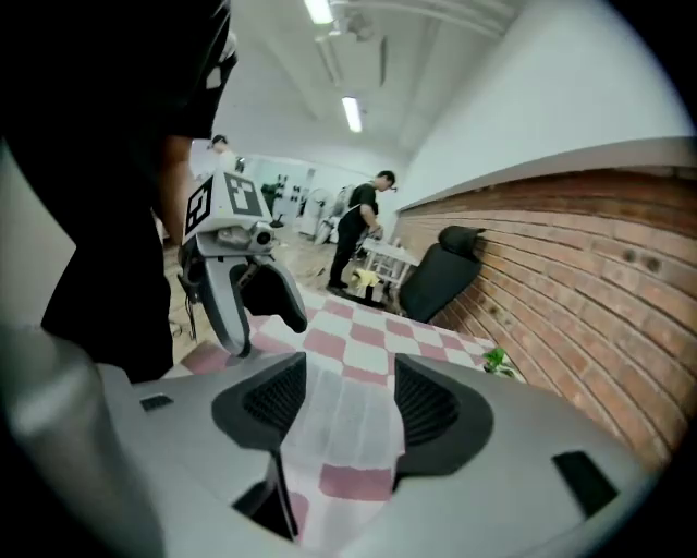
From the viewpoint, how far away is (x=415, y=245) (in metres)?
1.927

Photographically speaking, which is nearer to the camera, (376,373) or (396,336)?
(376,373)

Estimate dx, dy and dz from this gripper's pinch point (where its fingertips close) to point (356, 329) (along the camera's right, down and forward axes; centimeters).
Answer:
(2.4, 8.0, 27.6)

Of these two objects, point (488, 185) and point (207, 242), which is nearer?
point (207, 242)

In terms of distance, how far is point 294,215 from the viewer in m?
4.504

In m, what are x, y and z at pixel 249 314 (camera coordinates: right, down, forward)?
(-0.217, 0.088, 0.322)

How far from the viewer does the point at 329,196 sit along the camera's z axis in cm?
397.1

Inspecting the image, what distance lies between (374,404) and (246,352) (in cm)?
21.1

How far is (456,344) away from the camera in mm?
420

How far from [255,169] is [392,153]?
3939 millimetres

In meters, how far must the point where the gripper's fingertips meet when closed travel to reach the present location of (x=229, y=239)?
0.153

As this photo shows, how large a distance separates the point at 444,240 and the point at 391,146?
4193 millimetres

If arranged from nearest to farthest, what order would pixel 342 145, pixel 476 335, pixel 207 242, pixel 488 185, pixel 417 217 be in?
pixel 207 242
pixel 476 335
pixel 488 185
pixel 417 217
pixel 342 145

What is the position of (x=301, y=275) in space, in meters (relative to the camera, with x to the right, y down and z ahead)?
(-0.665, 0.013, 2.212)

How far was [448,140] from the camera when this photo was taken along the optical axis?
1.266 m

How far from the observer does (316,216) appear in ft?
13.589

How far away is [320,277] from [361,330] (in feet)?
6.502

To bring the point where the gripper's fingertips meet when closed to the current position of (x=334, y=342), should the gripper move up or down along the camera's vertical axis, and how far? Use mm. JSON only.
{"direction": "down", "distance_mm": 89}

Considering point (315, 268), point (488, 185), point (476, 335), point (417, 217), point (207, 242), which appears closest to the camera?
point (207, 242)

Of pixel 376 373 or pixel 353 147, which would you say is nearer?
pixel 376 373

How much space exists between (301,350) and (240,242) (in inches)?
8.48

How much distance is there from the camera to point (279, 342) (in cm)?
28.0

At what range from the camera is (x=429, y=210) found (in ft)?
5.819

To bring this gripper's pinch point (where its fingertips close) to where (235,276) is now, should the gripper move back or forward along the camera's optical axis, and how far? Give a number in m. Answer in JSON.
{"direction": "forward", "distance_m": 0.044}

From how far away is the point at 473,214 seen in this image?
2.886ft

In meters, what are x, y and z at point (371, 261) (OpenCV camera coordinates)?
(0.227, -0.133, 1.641)

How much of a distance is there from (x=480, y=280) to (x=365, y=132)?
451.7 centimetres
